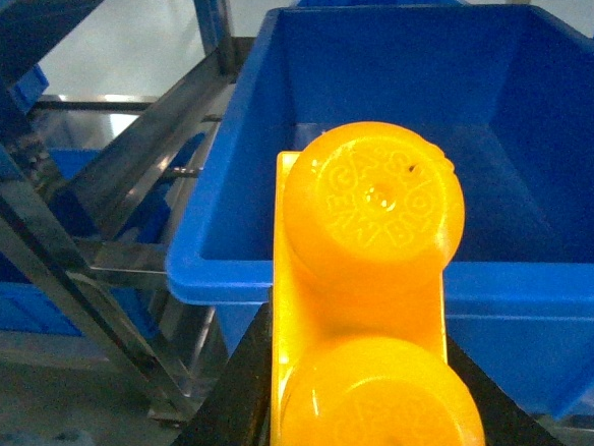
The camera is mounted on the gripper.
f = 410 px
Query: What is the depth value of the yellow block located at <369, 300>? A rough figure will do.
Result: about 7cm
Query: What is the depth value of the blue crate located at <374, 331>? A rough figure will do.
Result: about 7cm
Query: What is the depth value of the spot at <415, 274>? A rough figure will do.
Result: about 6cm
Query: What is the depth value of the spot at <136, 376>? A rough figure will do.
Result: about 71cm
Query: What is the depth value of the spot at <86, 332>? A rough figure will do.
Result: about 61cm
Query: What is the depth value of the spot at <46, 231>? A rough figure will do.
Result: about 43cm
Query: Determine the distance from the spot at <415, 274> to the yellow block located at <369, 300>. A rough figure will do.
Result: about 1cm
